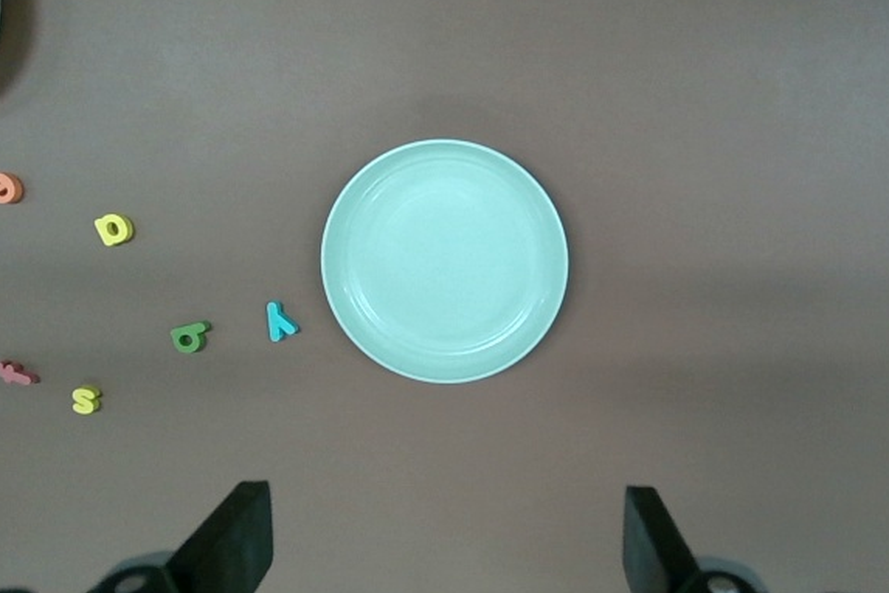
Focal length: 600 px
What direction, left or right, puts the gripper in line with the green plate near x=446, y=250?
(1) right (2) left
2
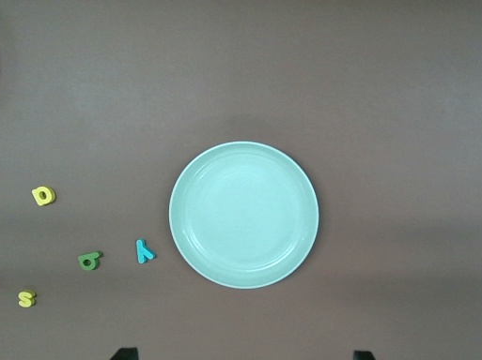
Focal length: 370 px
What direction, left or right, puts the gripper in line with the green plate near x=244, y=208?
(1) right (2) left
2
